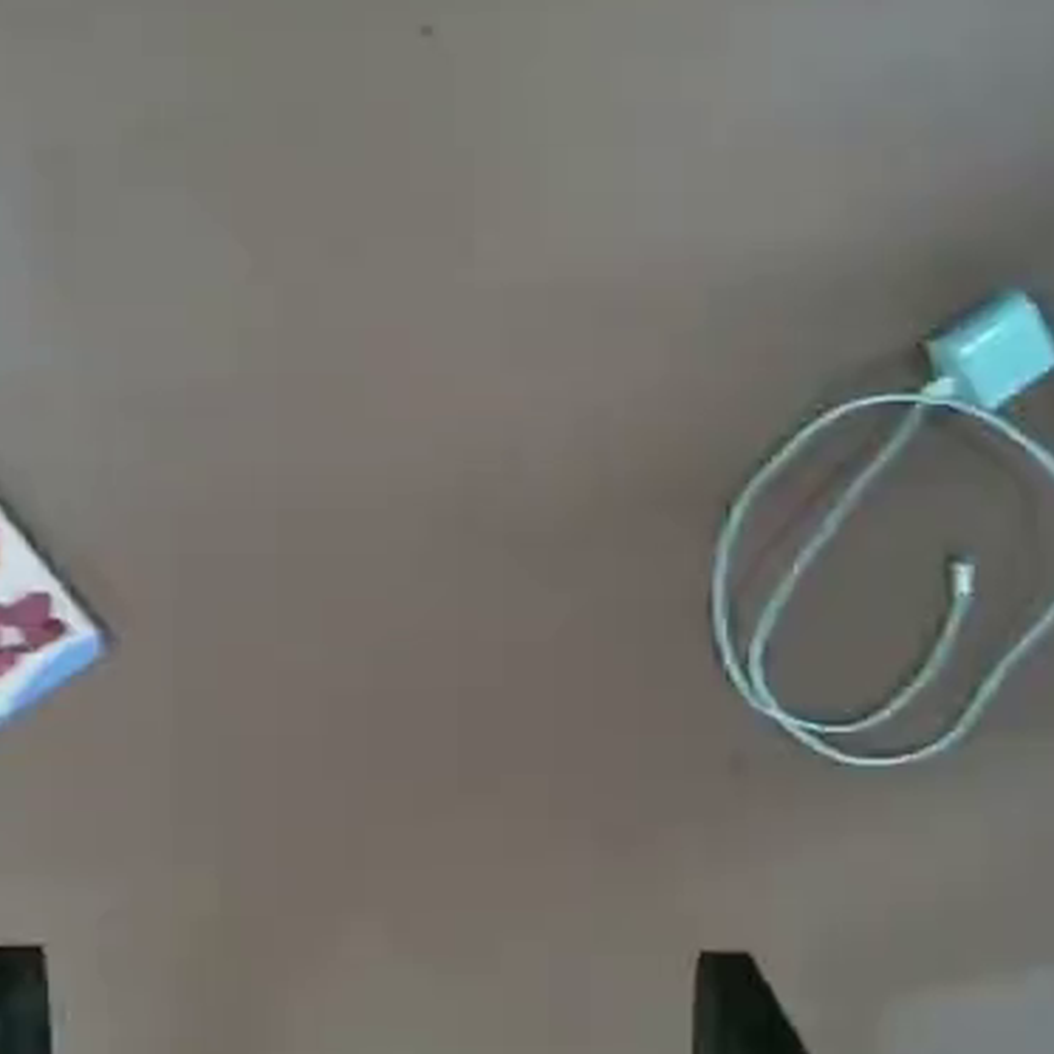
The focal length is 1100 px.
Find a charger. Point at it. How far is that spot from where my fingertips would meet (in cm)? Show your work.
Where the fingertips would meet: pixel (379, 967), depth ~ 15.6 cm
Charger: pixel (996, 351), depth ~ 51.4 cm
Forward = object depth - fingertip depth = 51.4 - 15.6 = 35.8 cm
Right of the fingertips ~ 27.2 cm
Down from the fingertips ~ -17.4 cm
Straight-line distance = sqrt(forward**2 + right**2 + down**2) = sqrt(35.8**2 + 27.2**2 + (-17.4)**2) = 48.2 cm
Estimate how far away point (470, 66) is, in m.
0.484
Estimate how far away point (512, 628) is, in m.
0.564
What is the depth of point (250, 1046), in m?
0.624
